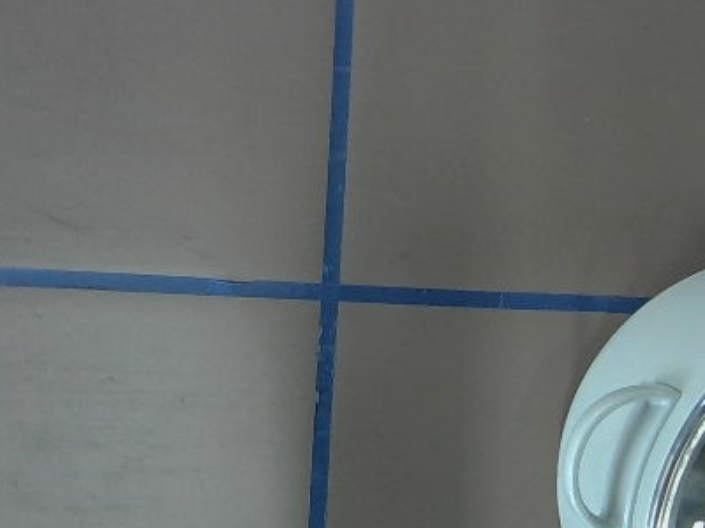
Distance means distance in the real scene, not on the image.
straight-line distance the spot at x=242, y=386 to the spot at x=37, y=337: 11.4 cm
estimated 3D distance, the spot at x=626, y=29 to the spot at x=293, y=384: 27.2 cm
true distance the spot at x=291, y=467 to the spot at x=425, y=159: 19.1 cm
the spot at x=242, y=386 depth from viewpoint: 45.8 cm
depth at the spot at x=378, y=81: 45.2 cm
